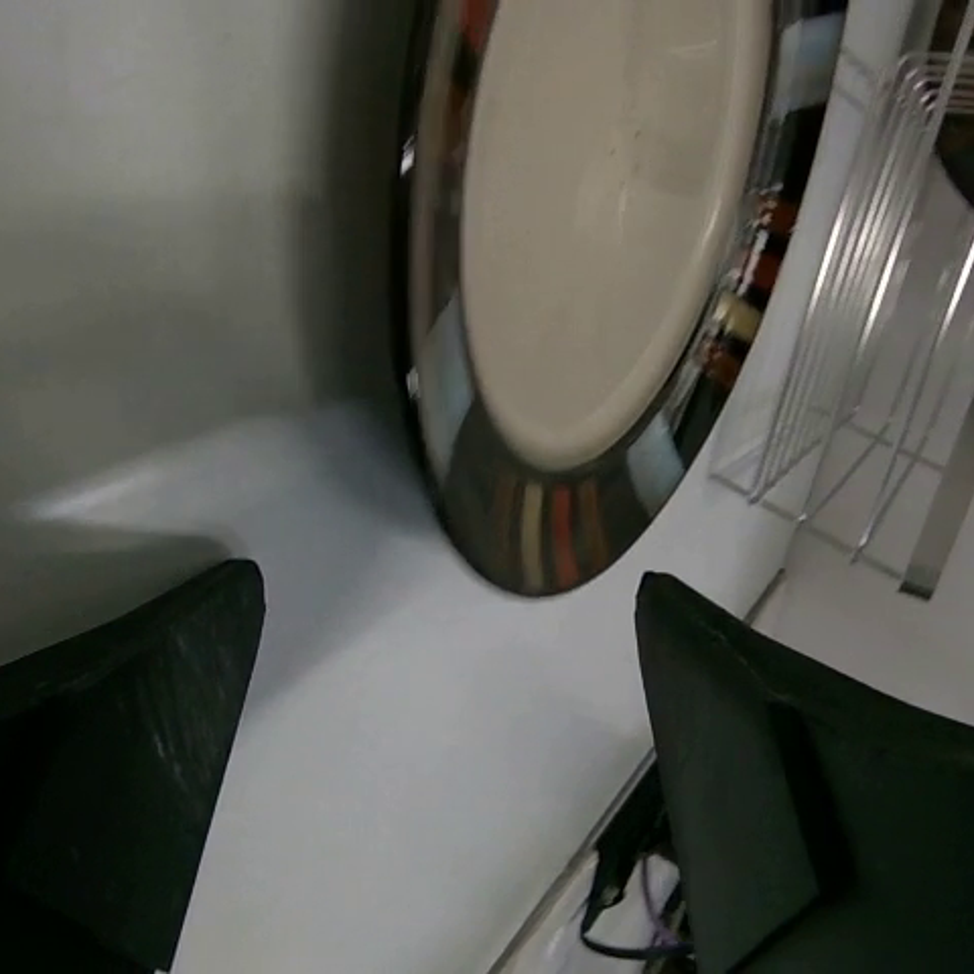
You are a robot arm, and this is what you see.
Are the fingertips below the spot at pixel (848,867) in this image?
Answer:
No.
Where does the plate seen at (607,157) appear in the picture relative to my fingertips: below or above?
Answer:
The plate seen at (607,157) appears above the fingertips in the picture.
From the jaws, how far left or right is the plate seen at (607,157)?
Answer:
Approximately 3.8 cm to the right.
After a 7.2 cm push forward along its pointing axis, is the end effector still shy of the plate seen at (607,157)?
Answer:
Yes.
